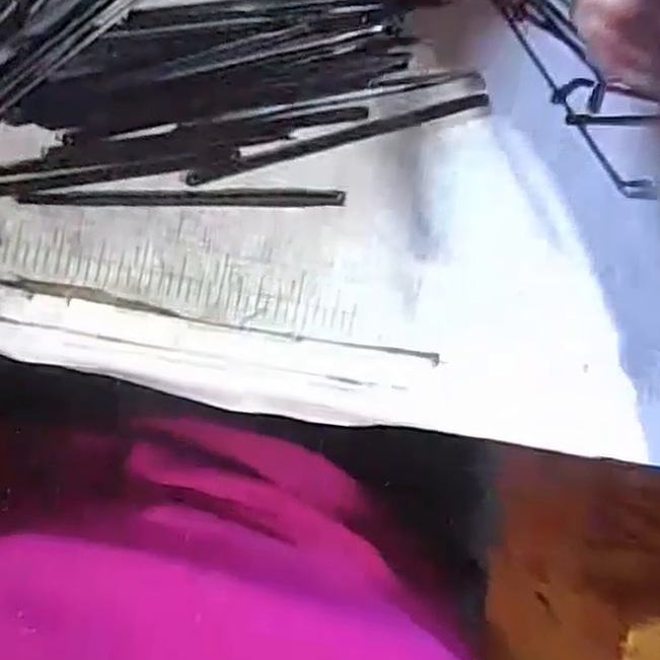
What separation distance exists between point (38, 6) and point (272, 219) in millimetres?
96

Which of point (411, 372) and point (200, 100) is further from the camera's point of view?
point (411, 372)

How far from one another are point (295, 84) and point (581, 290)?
0.388ft

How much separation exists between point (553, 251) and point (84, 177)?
15.6 cm

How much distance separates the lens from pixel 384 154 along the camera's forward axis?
250 mm

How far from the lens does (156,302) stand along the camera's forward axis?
236 mm

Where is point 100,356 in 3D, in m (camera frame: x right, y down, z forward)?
(-0.070, 0.008, 0.231)

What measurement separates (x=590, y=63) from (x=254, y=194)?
117 mm

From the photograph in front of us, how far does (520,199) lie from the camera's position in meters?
0.27

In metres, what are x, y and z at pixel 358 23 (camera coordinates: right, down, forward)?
(0.009, -0.097, 0.243)

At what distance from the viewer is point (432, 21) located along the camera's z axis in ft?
0.81

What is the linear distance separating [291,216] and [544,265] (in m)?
0.09

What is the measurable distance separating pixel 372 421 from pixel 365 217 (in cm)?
6.6

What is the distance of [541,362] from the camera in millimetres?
279

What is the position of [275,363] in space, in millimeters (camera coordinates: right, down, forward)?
(-18, 10, 249)

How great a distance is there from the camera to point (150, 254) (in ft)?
0.77

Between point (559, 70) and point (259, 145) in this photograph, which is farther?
point (559, 70)

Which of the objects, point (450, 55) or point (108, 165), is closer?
point (108, 165)

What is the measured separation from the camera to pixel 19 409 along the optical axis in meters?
0.28

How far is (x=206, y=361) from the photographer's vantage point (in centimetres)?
24.0

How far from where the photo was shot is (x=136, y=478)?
29.6 cm
